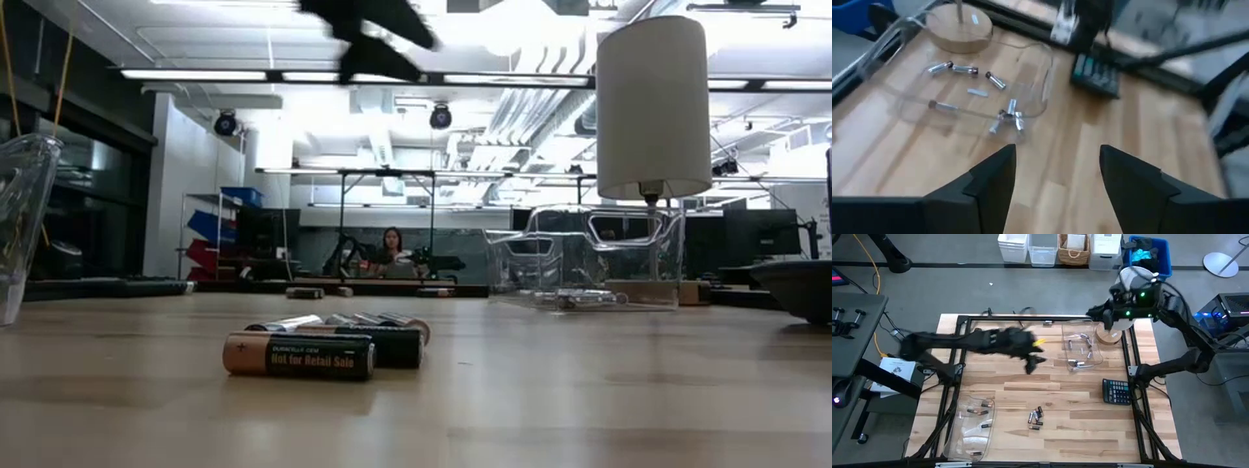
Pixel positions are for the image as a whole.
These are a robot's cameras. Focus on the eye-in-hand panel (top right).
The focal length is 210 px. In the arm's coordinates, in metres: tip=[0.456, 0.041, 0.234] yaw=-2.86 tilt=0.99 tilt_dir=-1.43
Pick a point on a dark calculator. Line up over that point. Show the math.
Dark calculator: at (1096, 71)
Going straight down, the gripper lands at: (1014, 229)
Gap right in the picture ≈ 0.165 m
Gap up in the picture ≈ 0.337 m
Picture right, in the arm's axes = (cos(yaw), sin(yaw)) = (cos(-2.86), sin(-2.86)) = (-0.961, -0.278)
Picture up, in the arm's axes = (-sin(yaw), cos(yaw)) = (0.278, -0.961)
Move = gap right × picture right + gap up × picture up = 0.165 × (-0.961, -0.278) + 0.337 × (0.278, -0.961) = (-0.065, -0.370) m
Goal = tip + move = (0.456, 0.041) + (-0.065, -0.370) = (0.391, -0.329) m
Length of the move = √((-0.065)² + (-0.370)²) = 0.376 m
Already lined up (within 0.02 m)? 0.376 ≥ 0.02, so no
